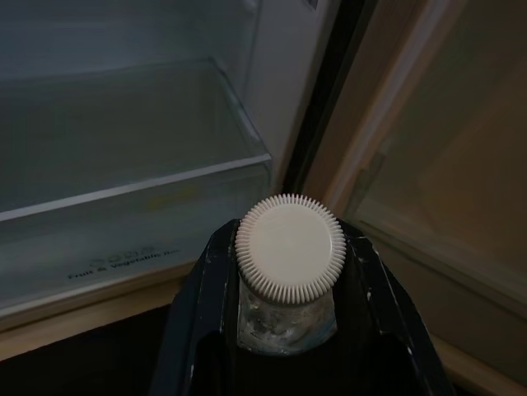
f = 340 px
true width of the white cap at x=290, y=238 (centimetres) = 2.7
